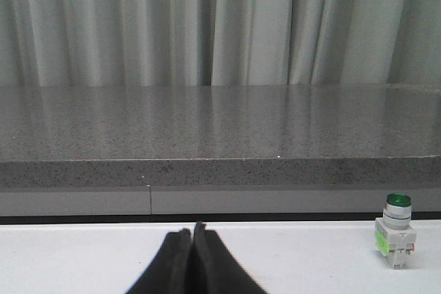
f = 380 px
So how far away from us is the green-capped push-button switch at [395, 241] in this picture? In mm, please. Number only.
424
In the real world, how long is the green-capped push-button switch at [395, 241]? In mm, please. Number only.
84
